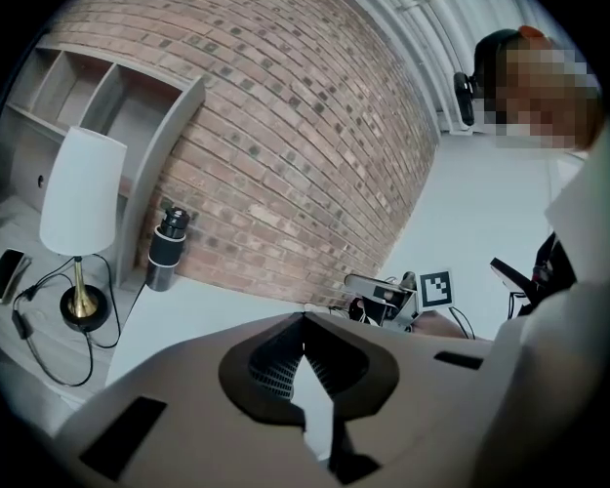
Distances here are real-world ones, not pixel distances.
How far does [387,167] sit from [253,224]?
31.60 inches

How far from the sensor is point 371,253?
964mm

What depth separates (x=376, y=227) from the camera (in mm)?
883

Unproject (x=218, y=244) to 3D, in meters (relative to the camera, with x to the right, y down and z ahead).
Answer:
(-0.312, 0.002, 0.483)

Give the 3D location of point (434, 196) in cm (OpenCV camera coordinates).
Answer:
(107.7, -38.8, 96.5)

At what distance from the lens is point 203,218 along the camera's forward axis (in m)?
0.43

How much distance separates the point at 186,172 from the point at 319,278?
755 mm

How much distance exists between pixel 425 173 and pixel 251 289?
154.6cm

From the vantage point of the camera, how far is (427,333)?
0.19 meters

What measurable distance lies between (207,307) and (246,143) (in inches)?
21.81

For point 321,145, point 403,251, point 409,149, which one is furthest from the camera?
point 403,251

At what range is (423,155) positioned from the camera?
894mm

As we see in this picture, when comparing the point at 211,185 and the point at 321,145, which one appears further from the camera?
the point at 321,145

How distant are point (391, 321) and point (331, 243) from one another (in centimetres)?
54.3

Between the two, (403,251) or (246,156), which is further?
(403,251)

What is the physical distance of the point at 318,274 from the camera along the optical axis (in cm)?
78.7

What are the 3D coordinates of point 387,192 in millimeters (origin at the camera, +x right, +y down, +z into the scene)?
(513, -315, 818)

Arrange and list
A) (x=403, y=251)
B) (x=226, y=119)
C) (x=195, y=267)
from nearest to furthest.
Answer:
1. (x=226, y=119)
2. (x=195, y=267)
3. (x=403, y=251)

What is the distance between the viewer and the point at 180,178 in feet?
1.14

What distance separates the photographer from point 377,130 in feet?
2.00

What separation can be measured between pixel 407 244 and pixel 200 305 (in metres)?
1.33

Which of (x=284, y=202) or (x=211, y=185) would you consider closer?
(x=211, y=185)

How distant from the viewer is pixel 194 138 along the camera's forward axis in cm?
32.1
